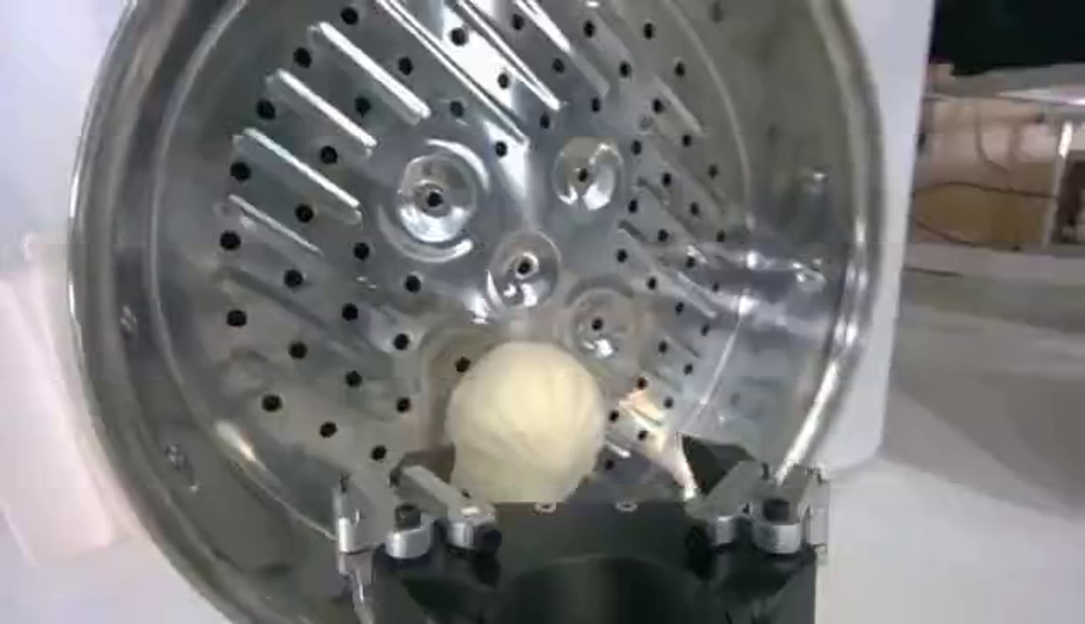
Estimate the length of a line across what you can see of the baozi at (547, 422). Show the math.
Actual span ≈ 7.1 cm
Endpoints: (445, 422), (607, 422)
Apparent span = 607 - 445 = 162 px
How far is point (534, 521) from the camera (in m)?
0.128
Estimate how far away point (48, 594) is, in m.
0.308
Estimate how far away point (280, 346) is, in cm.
21.1
